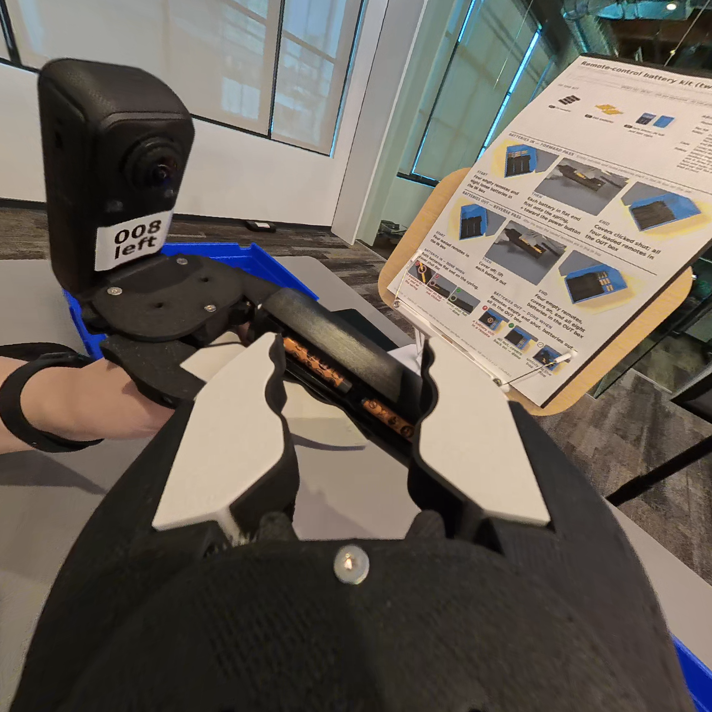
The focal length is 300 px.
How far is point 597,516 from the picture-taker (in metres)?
0.061

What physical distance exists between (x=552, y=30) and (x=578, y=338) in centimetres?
609.5

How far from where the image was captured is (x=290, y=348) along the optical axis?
0.145 metres

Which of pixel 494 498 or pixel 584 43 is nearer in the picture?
pixel 494 498

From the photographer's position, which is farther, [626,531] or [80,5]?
[80,5]

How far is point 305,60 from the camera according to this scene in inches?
99.67

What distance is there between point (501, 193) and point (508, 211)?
0.100ft

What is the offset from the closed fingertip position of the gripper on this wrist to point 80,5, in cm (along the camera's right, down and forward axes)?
(-154.8, -196.9, 153.6)

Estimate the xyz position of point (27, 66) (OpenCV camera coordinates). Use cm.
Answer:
(-185.1, -162.9, 168.3)

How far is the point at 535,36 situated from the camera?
13.061ft

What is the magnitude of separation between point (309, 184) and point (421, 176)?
193.9 cm

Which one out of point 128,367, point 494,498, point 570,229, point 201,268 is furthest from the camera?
point 570,229

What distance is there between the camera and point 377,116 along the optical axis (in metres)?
2.904

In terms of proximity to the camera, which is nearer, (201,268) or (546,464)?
(546,464)

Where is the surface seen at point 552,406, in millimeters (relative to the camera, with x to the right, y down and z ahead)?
(241, 63, 367)

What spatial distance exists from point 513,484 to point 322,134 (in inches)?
146.18

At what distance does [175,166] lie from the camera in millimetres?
126

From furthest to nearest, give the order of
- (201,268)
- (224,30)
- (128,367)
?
(224,30) → (201,268) → (128,367)

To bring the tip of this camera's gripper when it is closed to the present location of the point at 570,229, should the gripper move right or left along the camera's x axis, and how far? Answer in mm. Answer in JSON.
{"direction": "right", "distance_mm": 266}

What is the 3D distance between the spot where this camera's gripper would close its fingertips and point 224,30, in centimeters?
316.7

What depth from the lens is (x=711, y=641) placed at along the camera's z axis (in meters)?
0.357

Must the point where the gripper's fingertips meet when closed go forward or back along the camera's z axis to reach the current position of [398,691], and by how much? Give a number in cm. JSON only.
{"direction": "back", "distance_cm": 10.7}

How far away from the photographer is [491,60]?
378.6 centimetres

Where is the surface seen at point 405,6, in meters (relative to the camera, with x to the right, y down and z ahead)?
(0.410, -2.916, 2.490)

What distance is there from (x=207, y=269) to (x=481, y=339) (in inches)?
14.04

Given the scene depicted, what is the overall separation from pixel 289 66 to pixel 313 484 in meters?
3.378

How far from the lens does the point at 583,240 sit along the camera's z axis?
36.0 centimetres
